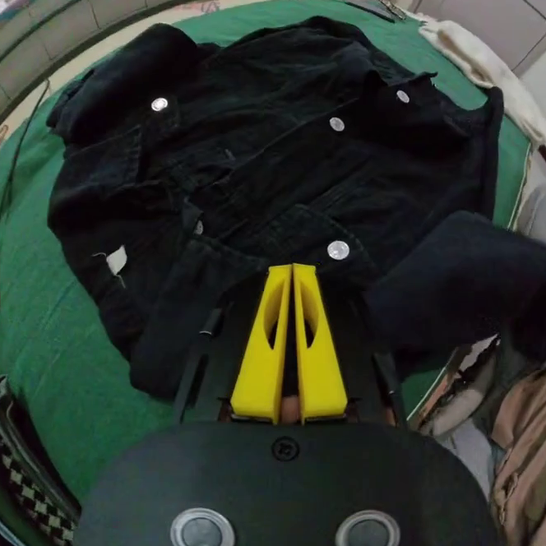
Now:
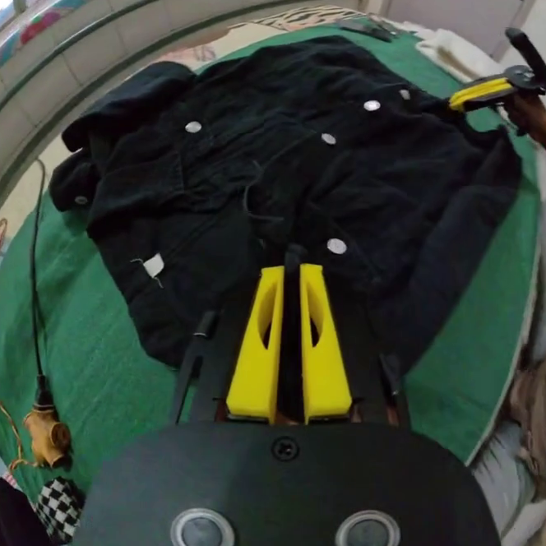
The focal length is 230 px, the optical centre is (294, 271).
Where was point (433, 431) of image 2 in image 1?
hidden
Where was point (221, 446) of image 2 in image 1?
on the gripper
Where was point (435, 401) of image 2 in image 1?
hidden
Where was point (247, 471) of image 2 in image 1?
on the gripper
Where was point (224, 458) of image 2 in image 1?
on the gripper
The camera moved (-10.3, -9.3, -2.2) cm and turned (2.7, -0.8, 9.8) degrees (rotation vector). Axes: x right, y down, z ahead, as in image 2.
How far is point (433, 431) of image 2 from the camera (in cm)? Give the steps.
In image 1: hidden, so can't triangulate
Depth ≈ 19.2 cm
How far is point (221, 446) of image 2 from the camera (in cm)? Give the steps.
In image 1: it moves with the camera, so can't triangulate
Depth ≈ 4.5 cm
